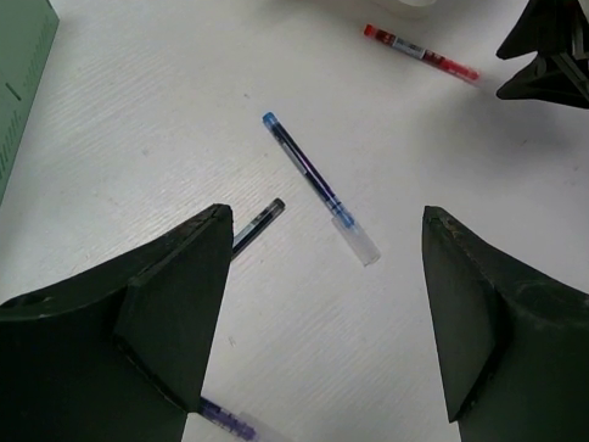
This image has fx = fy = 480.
Assuming the gripper does not move, does the red pen at pixel (437,60) need to slide leftward to line up with it? True or false?
Answer: true
If the robot picked up the red pen at pixel (437,60) and carried it over to the blue pen at pixel (349,229), would it move up or down in the image?
Answer: down
If the goal is alignment with the blue pen at pixel (349,229), is the correct sideways move for the gripper right or left?
Answer: right
Suppose the gripper extends 20 cm forward. Do the fingertips end up beyond the point level with the red pen at pixel (437,60)? True or false?
Answer: false
So if the arm pushes the gripper 6 cm forward, do the fingertips end up past the blue pen at pixel (349,229) or not? True or false?
Answer: false
